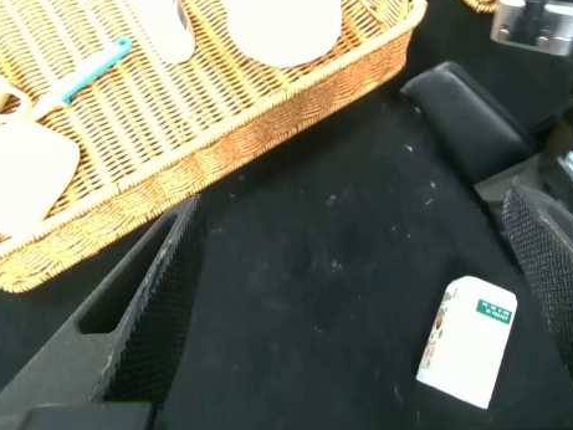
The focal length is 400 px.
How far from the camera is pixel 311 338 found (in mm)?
304

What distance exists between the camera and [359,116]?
1.159ft

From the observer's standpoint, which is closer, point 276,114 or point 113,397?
point 113,397

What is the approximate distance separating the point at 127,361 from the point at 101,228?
261 millimetres

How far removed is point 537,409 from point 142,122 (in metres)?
0.386

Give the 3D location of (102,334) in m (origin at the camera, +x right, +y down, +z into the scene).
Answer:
(-0.033, 0.022, 0.076)

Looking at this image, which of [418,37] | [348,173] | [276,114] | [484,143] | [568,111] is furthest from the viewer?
[418,37]

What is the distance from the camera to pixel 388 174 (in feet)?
1.102

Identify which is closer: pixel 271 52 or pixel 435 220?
pixel 435 220

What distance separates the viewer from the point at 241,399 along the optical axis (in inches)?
11.67

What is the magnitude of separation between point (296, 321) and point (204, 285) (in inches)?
3.06

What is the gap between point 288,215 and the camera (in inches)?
13.10

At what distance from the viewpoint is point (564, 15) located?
18.0cm

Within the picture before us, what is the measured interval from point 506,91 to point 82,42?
0.390 meters

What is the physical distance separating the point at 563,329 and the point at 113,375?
9.5 centimetres

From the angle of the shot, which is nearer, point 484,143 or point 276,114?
point 484,143

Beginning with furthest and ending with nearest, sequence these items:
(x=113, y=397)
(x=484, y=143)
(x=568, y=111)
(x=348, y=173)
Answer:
1. (x=348, y=173)
2. (x=484, y=143)
3. (x=568, y=111)
4. (x=113, y=397)

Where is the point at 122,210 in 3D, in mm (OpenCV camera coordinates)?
(-120, -3, 309)

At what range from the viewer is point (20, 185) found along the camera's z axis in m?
0.335

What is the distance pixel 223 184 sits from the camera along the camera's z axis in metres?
0.345

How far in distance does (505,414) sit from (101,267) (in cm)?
32.7

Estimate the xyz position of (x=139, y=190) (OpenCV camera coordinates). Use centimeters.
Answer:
(-10.3, -1.7, 29.6)

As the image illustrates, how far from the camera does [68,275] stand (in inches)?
13.11
